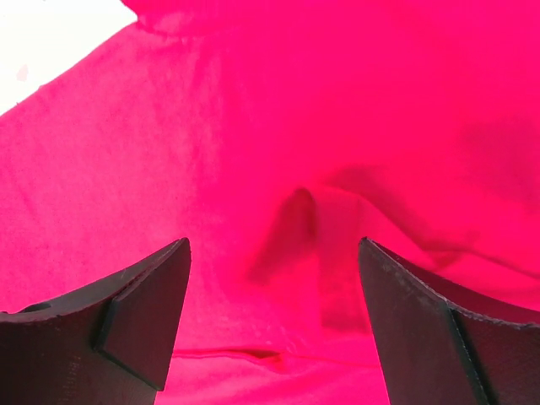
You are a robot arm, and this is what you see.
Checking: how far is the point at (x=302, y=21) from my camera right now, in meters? Looking through the camera, the point at (x=302, y=21) is about 0.169 m away.
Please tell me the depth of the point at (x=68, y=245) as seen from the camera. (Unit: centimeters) The camera sees the point at (x=68, y=245) at a depth of 29.6 cm.
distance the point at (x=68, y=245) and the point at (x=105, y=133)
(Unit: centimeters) As the crow flies, the point at (x=68, y=245) to the point at (x=105, y=133) is 12.1 cm.
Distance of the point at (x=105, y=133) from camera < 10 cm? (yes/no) No.
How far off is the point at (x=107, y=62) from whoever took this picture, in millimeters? From the lens, the point at (x=107, y=62) is about 220 mm away.
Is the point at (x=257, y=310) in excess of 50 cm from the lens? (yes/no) No.
